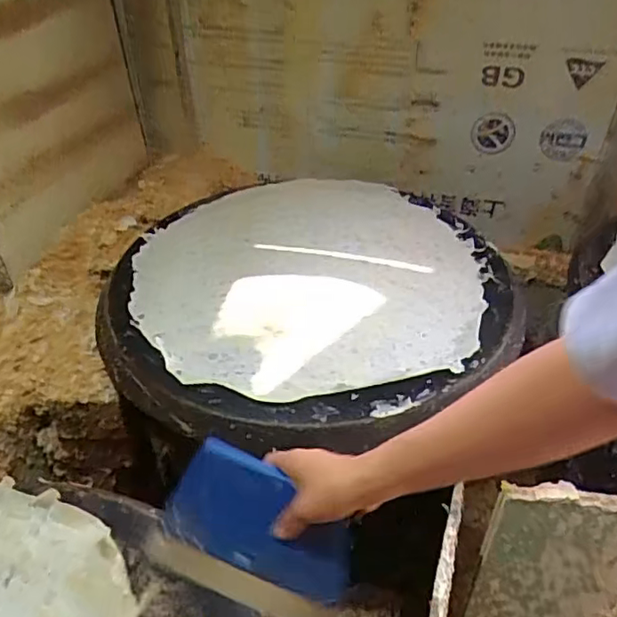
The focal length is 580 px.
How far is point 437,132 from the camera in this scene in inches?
44.82

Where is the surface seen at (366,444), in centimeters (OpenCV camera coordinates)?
(6.7, 15.6, 67.0)

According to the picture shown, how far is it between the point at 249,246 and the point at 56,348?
341 mm

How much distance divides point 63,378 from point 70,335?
11.4cm

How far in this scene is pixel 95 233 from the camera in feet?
3.60

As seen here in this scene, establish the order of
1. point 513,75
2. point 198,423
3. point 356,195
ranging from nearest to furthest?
1. point 198,423
2. point 356,195
3. point 513,75

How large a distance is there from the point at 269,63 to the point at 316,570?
878 millimetres

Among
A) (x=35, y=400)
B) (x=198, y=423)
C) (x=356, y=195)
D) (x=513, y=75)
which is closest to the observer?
(x=198, y=423)

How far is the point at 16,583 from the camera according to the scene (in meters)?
0.54

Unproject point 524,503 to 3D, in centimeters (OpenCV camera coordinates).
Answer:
(26.3, 23.7, 71.1)

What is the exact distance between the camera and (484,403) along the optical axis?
17.56 inches

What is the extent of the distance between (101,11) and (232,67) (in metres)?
0.26

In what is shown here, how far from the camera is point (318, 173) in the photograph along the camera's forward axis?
1.40 m

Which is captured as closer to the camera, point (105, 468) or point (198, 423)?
point (198, 423)

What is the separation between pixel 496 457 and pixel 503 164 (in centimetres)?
94.2

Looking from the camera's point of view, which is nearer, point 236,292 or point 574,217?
point 236,292

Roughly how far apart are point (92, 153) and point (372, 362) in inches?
29.38

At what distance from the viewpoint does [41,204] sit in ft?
3.35

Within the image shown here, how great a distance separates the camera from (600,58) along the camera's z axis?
105.4 cm

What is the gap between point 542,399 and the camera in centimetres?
42.9

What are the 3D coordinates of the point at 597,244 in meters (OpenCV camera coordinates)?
(0.480, -0.105, 0.971)

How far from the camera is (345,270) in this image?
86.1 cm

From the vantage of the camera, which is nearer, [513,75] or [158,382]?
[158,382]
